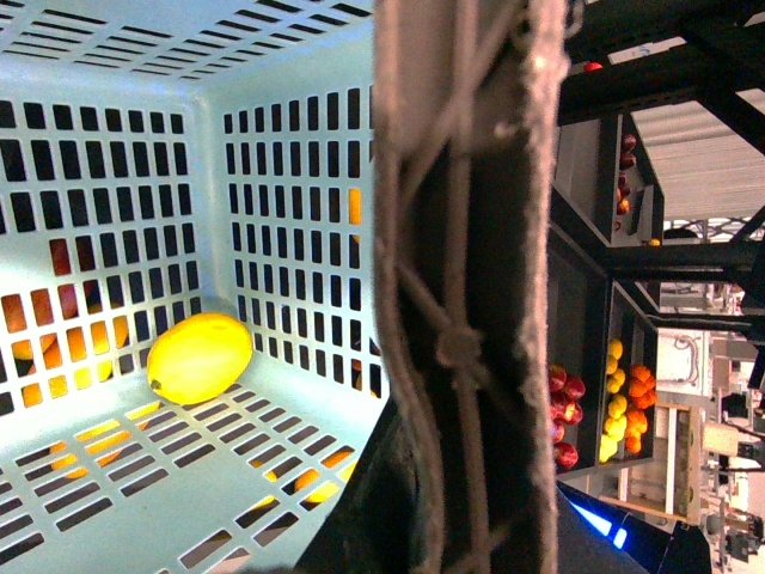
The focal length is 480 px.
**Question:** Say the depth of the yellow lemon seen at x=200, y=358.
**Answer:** 12.4 in.

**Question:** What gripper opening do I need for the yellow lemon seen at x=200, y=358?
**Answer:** 2.8 in.

